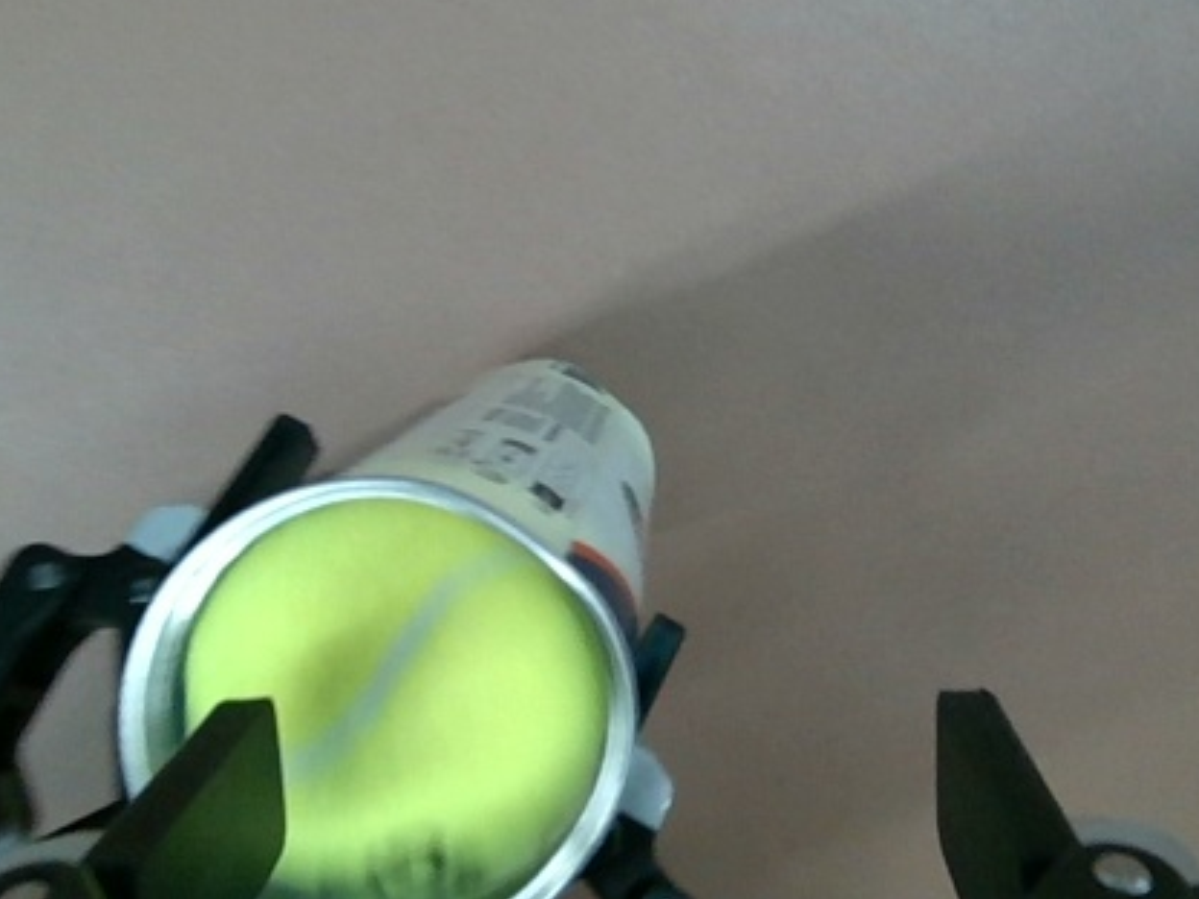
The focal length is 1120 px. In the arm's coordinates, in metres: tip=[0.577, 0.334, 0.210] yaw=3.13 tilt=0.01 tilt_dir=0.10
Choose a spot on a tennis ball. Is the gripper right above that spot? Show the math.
Tennis ball: at (430, 664)
Where the gripper would land: (614, 682)
Offset right in the image ≈ -0.028 m
Offset up in the image ≈ 0.003 m
Image right, in the arm's axes = (cos(yaw), sin(yaw)) = (cos(3.13), sin(3.13)) = (-1.000, 0.012)
Image up, in the arm's axes = (-sin(yaw), cos(yaw)) = (-0.012, -1.000)
Move = offset right × image right + offset up × image up = -0.028 × (-1.000, 0.012) + 0.003 × (-0.012, -1.000) = (0.028, -0.003) m
Goal = tip + move = (0.577, 0.334) + (0.028, -0.003) = (0.605, 0.331) m
Length of the move = √(0.028² + (-0.003)²) = 0.028 m
Lined up (within 0.02 m)? 0.028 ≥ 0.02, so no
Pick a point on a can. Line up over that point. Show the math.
Can: at (494, 445)
Where the gripper would land: (614, 682)
Offset right in the image ≈ -0.023 m
Offset up in the image ≈ 0.029 m
Image right, in the arm's axes = (cos(yaw), sin(yaw)) = (cos(3.13), sin(3.13)) = (-1.000, 0.012)
Image up, in the arm's axes = (-sin(yaw), cos(yaw)) = (-0.012, -1.000)
Move = offset right × image right + offset up × image up = -0.023 × (-1.000, 0.012) + 0.029 × (-0.012, -1.000) = (0.023, -0.029) m
Goal = tip + move = (0.577, 0.334) + (0.023, -0.029) = (0.600, 0.305) m
Length of the move = √(0.023² + (-0.029)²) = 0.037 m
Lined up before the move (within 0.02 m)? 0.037 ≥ 0.02, so no
